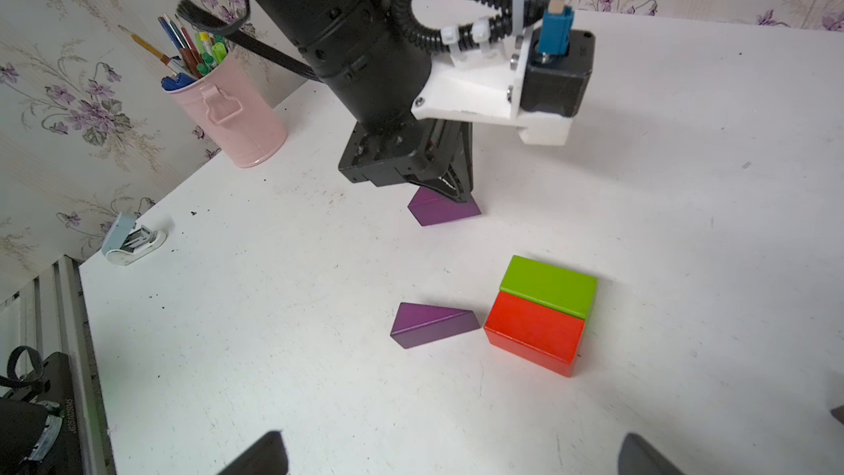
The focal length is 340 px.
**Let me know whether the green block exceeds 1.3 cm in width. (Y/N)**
Y

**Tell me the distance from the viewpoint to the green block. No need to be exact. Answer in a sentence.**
Looking through the camera, the green block is about 23 cm away.

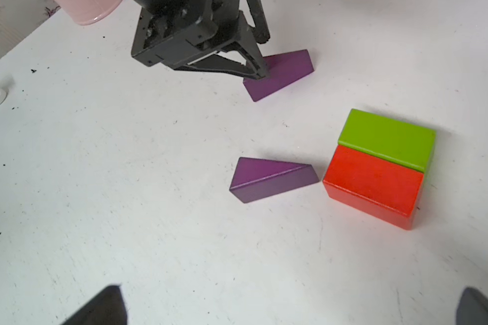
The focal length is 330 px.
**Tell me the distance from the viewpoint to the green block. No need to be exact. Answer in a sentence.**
Looking through the camera, the green block is about 23 cm away.

